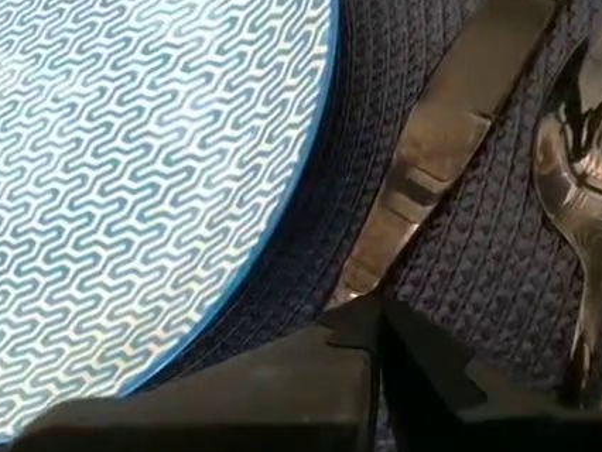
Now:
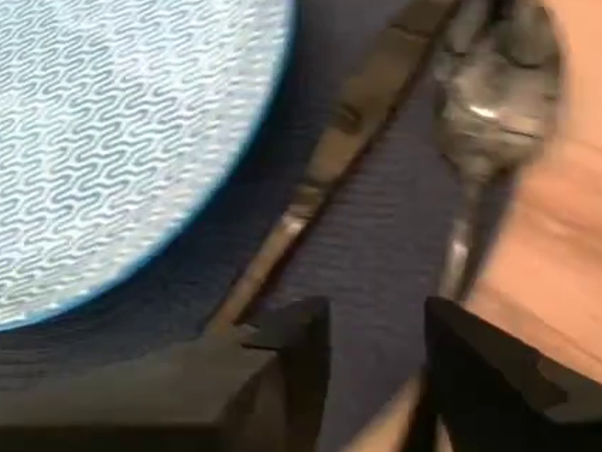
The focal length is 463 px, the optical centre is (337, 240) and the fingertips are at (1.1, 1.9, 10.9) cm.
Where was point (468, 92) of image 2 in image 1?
[591, 164]
